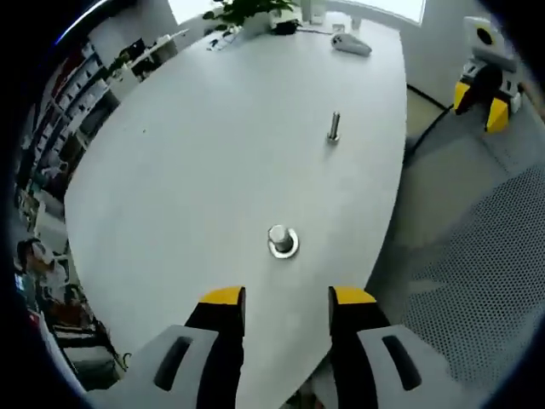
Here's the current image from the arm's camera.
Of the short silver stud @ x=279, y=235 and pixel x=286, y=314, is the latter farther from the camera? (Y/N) Y
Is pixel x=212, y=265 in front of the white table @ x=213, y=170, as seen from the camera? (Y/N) Y
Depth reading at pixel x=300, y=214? roughly 243 millimetres
